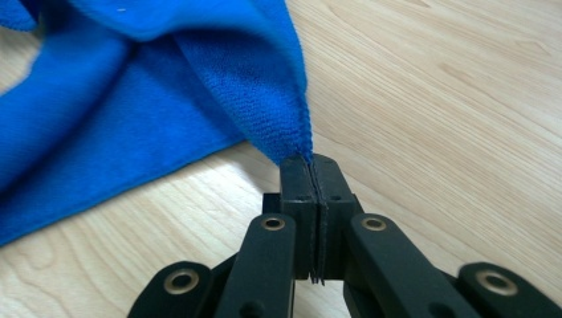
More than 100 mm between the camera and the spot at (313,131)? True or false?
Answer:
true
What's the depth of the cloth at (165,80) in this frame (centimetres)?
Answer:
Looking through the camera, the cloth at (165,80) is about 16.5 cm away.
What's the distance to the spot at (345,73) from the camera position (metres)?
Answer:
From the lens, the spot at (345,73) is about 0.181 m away.
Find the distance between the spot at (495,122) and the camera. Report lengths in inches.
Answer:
In camera coordinates, the spot at (495,122) has a depth of 6.4 in.
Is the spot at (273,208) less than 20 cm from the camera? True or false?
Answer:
true
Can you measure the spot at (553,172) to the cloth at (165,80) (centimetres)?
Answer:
The spot at (553,172) and the cloth at (165,80) are 21.3 cm apart.
